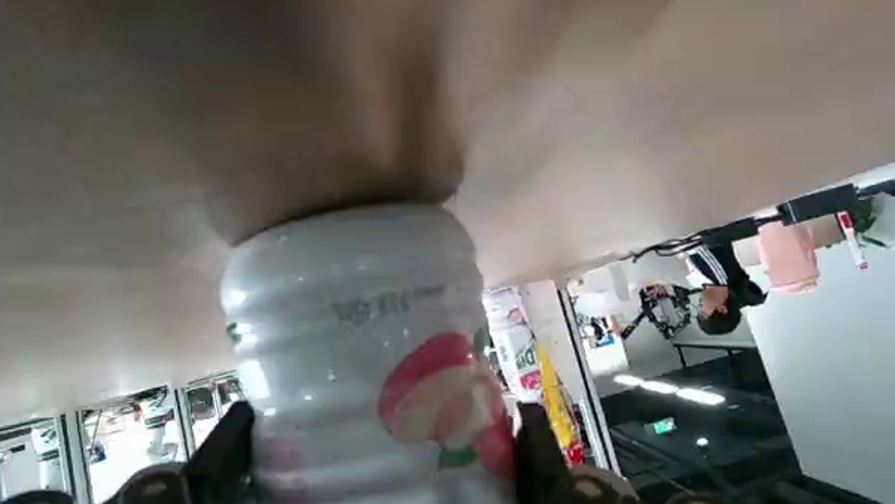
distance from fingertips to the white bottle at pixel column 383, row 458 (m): 0.041
